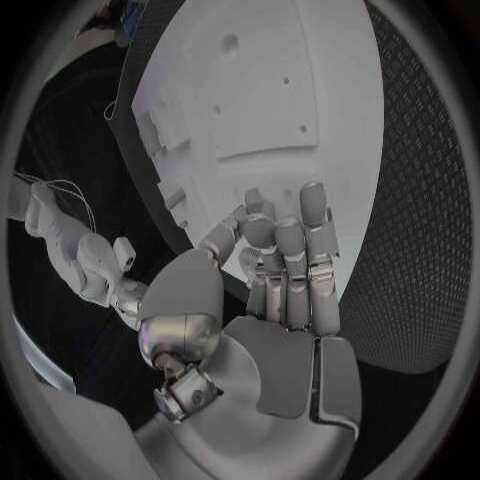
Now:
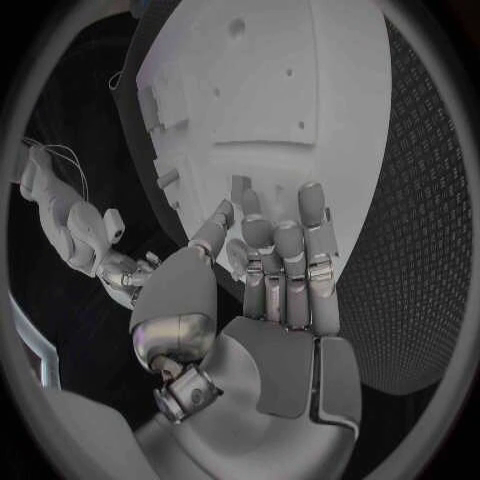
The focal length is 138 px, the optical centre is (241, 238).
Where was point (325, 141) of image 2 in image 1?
[325, 140]
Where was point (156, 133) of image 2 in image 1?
[158, 157]
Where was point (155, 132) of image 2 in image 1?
[157, 156]
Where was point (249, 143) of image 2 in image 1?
[253, 154]
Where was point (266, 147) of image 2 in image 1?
[270, 155]
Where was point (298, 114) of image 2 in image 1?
[298, 119]
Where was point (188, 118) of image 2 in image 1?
[190, 138]
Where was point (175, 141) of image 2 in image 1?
[178, 162]
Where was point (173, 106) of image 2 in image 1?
[174, 128]
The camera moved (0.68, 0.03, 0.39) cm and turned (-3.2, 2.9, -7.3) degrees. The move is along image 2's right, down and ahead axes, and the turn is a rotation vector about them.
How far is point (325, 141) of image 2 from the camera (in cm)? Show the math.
Match in image 1: (325, 140)
Lens distortion: too large to triangulate
Depth ≈ 8.0 cm
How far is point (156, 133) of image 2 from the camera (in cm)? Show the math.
Match in image 1: (158, 157)
Lens distortion: too large to triangulate
Depth ≈ 21.2 cm
